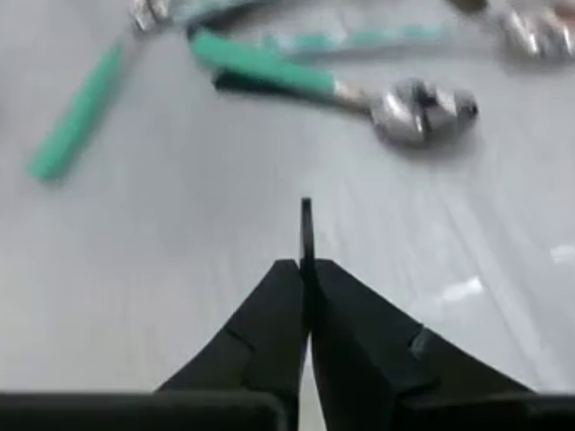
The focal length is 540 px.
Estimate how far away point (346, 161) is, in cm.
31.4
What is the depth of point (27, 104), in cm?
41.0
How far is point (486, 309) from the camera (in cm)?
25.4
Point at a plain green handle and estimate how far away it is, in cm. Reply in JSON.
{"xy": [57, 151], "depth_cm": 36.4}
